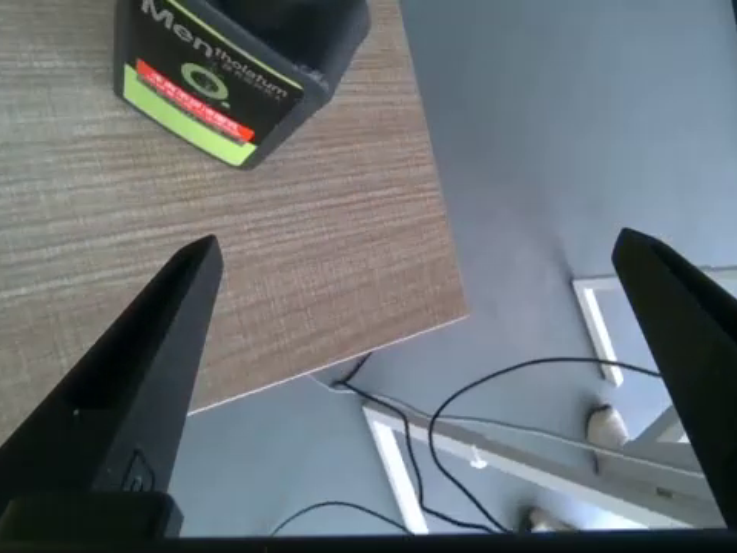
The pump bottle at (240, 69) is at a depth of 14.7 cm.
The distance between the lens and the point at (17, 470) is 6.7 cm.
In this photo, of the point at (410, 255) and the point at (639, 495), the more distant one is the point at (639, 495).
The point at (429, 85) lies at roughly 122.1 cm from the camera.
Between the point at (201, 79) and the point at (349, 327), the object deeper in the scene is the point at (349, 327).
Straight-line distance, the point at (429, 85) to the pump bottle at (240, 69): 116.4 cm.
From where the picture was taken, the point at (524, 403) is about 138.6 cm away.
